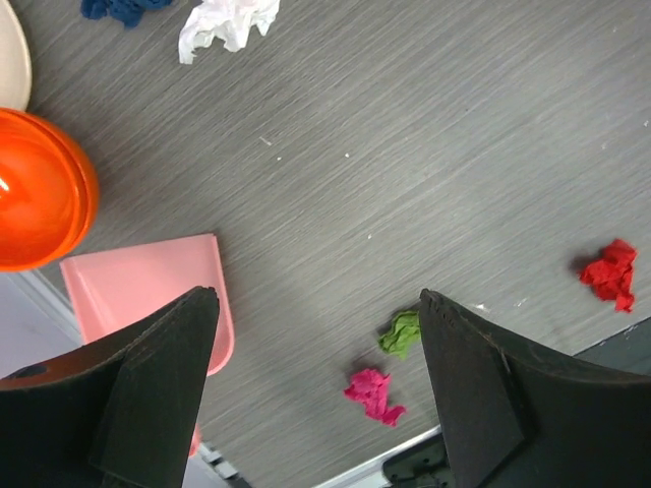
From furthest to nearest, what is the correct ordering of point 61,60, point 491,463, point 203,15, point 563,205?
point 563,205 > point 61,60 > point 203,15 > point 491,463

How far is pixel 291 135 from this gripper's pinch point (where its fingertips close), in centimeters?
20.5

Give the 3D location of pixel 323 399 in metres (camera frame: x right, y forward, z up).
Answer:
(-0.003, 0.407, -0.156)

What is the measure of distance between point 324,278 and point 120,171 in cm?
19.6

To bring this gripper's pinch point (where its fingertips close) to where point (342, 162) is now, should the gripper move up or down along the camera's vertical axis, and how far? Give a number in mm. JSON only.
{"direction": "up", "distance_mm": 87}

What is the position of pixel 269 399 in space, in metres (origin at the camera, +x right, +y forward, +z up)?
(-0.059, 0.408, -0.157)

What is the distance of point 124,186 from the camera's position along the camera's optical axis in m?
0.336

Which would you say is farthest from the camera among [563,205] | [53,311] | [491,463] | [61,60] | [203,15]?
[53,311]

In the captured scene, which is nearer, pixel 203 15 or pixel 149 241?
pixel 203 15

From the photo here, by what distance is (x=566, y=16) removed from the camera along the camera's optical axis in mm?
292

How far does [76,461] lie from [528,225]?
0.357 metres

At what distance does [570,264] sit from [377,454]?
0.908 ft

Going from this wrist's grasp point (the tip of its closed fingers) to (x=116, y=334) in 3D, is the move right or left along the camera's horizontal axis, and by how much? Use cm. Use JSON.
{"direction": "left", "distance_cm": 4.8}

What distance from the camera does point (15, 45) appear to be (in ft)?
0.956

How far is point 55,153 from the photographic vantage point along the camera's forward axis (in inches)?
10.48

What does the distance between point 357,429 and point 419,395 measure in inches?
2.99

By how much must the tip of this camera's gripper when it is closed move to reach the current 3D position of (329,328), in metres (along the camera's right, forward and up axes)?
(0.006, 0.231, -0.060)

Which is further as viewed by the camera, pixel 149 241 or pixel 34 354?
pixel 34 354

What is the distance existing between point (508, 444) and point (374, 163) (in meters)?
0.272

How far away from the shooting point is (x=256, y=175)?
1.091 ft

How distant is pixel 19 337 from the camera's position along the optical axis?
1.290ft

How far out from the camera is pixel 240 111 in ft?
1.037

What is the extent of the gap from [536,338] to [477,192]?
160mm

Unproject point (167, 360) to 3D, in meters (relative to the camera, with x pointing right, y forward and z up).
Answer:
(-0.040, 0.101, -0.029)

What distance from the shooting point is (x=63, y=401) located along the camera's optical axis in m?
0.061

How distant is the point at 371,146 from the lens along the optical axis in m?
0.324

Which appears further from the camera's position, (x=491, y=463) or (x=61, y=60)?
(x=61, y=60)
